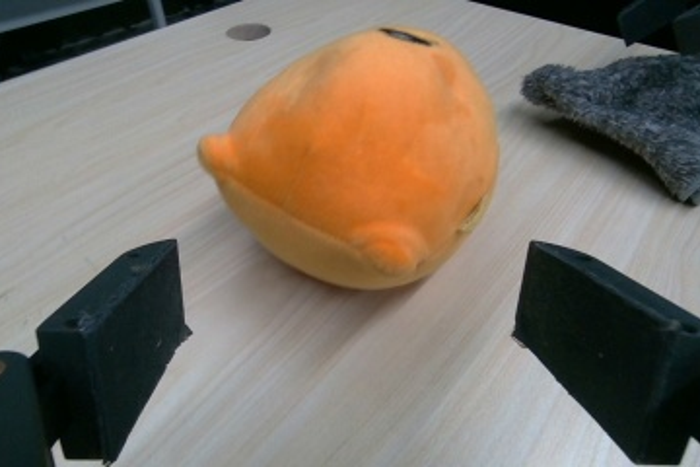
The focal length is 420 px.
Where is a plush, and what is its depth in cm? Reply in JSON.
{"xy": [358, 156], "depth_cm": 16.2}
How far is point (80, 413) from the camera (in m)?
0.07
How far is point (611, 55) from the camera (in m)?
0.42
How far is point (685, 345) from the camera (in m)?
0.06
